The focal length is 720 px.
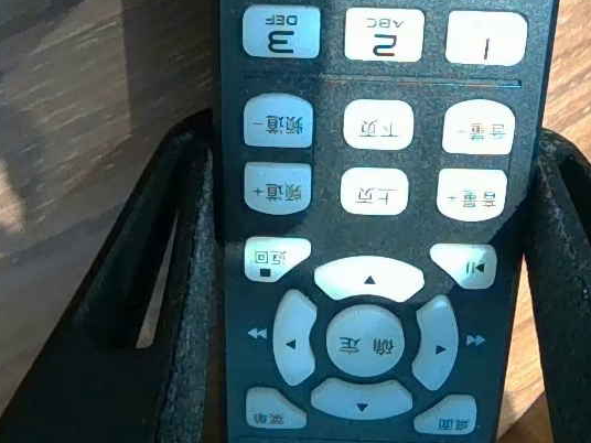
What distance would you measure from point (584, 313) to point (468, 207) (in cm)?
2.4

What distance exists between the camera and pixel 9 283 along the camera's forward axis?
14.8 cm

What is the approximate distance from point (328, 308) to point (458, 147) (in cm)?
2.9

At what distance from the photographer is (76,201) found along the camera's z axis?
0.145 meters

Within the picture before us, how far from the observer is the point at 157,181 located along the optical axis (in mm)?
92

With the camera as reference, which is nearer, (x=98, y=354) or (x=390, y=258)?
(x=98, y=354)

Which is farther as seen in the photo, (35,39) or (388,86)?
(35,39)

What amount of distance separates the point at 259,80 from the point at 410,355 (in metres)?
0.045

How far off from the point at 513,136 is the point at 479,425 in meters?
0.044

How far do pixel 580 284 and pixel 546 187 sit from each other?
0.057 feet

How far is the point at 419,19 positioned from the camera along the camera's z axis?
0.290 ft

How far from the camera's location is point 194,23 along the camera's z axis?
14.0 cm

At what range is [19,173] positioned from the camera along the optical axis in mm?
141

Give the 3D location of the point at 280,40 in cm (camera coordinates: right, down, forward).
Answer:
(-0.2, -2.3, 9.0)

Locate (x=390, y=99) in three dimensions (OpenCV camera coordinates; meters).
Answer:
(0.012, -0.016, 0.093)

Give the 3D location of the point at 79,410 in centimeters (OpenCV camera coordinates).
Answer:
(-1.9, 1.7, 6.6)

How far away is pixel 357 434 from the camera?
110 mm

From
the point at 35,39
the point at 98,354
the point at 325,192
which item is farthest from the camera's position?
the point at 35,39

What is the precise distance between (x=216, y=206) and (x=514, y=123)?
41mm

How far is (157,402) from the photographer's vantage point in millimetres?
66

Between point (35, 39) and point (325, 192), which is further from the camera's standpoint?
point (35, 39)

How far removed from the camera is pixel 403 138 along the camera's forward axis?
94mm

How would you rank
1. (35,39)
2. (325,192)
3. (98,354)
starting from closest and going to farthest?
(98,354) → (325,192) → (35,39)
